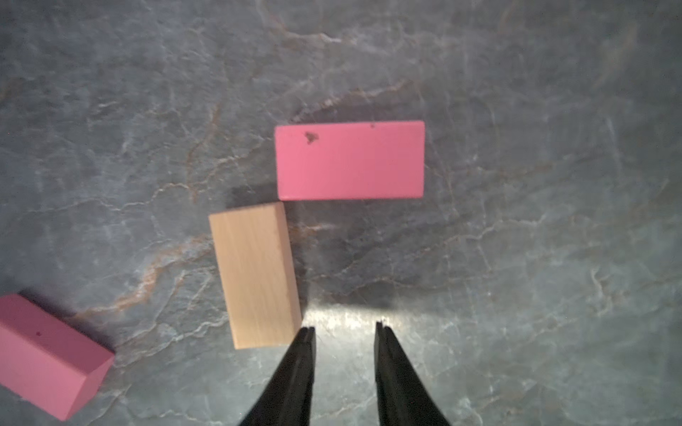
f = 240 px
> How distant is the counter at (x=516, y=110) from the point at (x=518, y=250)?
The point at (x=518, y=250) and the counter at (x=516, y=110) sit about 2.4 inches from each other.
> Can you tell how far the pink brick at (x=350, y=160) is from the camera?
From where the picture was taken, the pink brick at (x=350, y=160) is about 3.8 inches away.
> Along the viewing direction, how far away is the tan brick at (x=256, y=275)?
The tan brick at (x=256, y=275) lies at roughly 4.1 inches from the camera.
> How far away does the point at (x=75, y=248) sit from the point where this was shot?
In camera coordinates, the point at (x=75, y=248) has a depth of 4.8 inches.
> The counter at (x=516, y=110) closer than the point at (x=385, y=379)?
No
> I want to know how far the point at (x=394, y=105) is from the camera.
From the look of it, the point at (x=394, y=105) is 4.3 inches from the camera.
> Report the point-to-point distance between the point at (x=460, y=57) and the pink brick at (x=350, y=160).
distance from the point at (x=460, y=57) to the pink brick at (x=350, y=160) is roughly 2.6 inches
